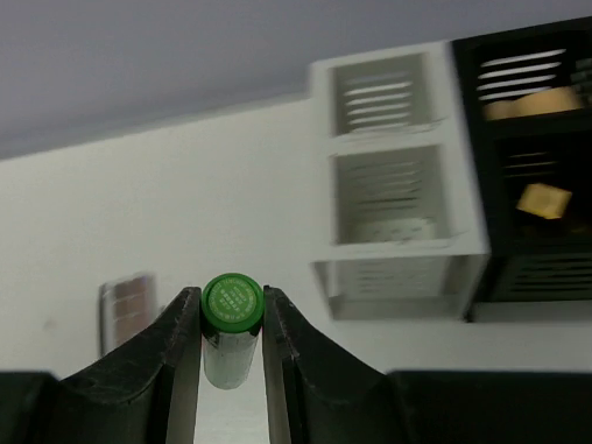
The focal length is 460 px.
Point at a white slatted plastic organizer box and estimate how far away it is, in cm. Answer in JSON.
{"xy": [402, 244], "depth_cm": 29.0}
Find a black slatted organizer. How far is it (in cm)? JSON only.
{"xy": [544, 259], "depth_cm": 28.3}
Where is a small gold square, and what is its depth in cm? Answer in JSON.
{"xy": [544, 201], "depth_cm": 30.5}
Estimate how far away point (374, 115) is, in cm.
42.4
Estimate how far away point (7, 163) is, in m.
0.66
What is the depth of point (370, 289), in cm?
35.6
